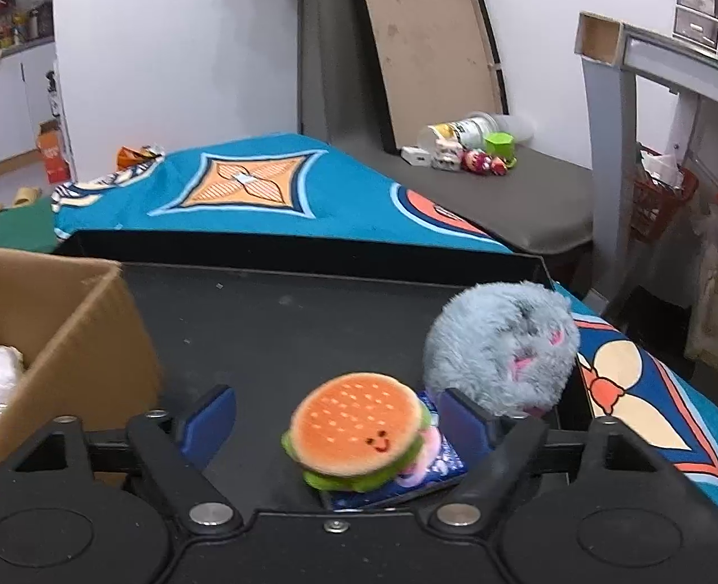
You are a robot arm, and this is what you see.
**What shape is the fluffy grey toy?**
It is roughly round, like a ball.

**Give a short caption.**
Plush toys in a black tray

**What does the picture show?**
A black gripper faces a smiling burger plush and a fluffy grey toy in a dark tray, with a cardboard box on the left and a patterned blue cloth underneath.

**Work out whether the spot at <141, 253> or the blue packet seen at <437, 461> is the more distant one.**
the spot at <141, 253>

